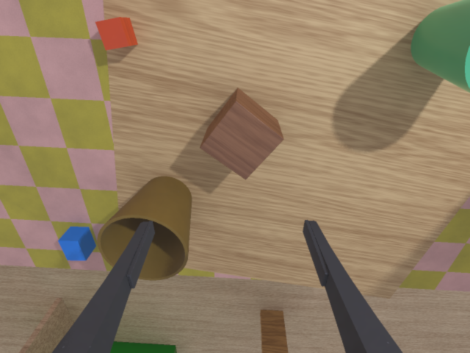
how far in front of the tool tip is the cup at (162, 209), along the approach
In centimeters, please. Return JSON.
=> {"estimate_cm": 9.4}
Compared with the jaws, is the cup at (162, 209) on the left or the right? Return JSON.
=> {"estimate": "left"}
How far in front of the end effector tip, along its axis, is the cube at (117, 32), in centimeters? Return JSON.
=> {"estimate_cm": 14.4}
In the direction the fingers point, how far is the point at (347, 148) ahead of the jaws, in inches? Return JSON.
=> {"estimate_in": 6.0}
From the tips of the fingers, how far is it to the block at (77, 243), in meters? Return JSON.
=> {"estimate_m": 0.285}
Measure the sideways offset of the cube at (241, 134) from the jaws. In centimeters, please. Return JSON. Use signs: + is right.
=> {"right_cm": 1.0}
